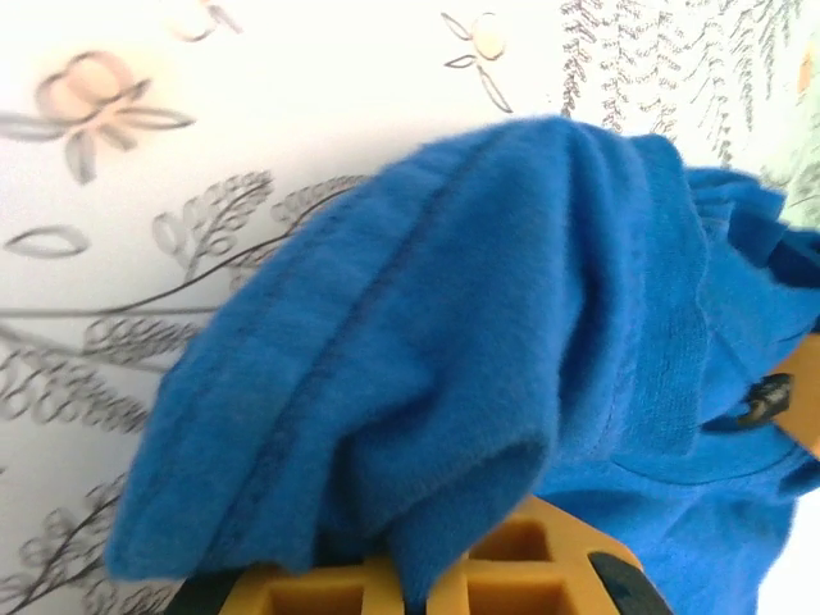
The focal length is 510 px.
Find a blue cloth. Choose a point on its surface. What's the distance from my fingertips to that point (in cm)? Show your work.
Where the fingertips would meet: pixel (414, 495), depth ~ 9.3 cm
Blue cloth: pixel (528, 313), depth ~ 6.2 cm
Forward = object depth - fingertip depth = 6.2 - 9.3 = -3.1 cm
Right of the fingertips ~ 1.3 cm
Down from the fingertips ~ -3.4 cm
Distance = sqrt(forward**2 + right**2 + down**2) = sqrt((-3.1)**2 + 1.3**2 + (-3.4)**2) = 4.8 cm
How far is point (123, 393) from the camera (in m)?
0.063
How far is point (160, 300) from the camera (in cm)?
6.4
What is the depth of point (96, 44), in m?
0.054
